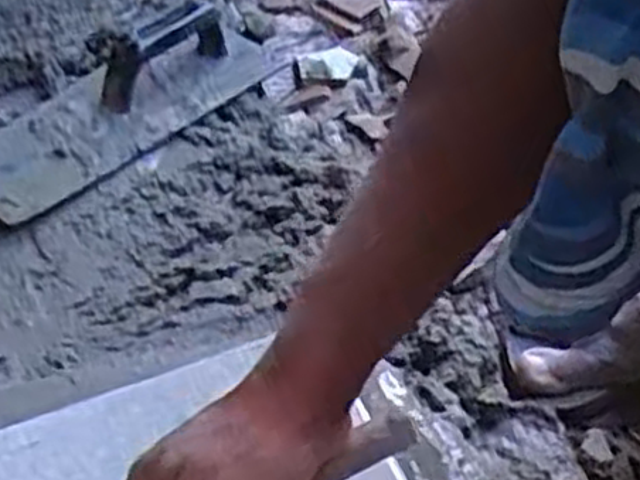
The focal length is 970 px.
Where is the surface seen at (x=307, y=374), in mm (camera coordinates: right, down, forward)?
(-5, 58, 412)

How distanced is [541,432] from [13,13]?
0.634m

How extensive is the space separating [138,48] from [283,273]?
9.61 inches

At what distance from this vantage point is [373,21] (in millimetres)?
990

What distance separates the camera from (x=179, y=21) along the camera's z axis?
2.636 ft

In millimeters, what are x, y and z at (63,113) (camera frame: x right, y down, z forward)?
(-206, -100, 806)

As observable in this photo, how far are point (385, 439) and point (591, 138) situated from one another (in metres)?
0.242

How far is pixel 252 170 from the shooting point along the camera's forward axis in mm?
791

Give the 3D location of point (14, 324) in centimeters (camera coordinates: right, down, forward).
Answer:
(-20.4, 5.8, 65.8)

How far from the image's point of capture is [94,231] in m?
0.723

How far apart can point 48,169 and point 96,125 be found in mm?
57

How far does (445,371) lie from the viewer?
619 millimetres

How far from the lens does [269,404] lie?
416 mm

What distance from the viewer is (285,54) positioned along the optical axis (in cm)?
91.1

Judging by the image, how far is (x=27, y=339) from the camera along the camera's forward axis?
0.647m

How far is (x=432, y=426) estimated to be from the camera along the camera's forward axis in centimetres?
55.3

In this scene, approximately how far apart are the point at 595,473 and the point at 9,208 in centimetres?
45.3

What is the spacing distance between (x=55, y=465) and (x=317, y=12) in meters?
0.600
